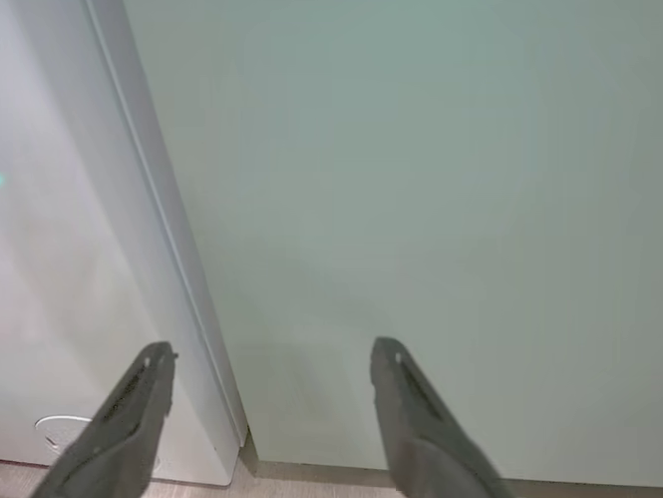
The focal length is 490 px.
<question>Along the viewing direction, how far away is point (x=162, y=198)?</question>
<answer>237 millimetres from the camera.</answer>
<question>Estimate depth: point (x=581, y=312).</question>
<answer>Roughly 259 millimetres from the viewpoint.</answer>
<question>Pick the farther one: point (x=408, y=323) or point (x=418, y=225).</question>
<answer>I think point (x=408, y=323).</answer>
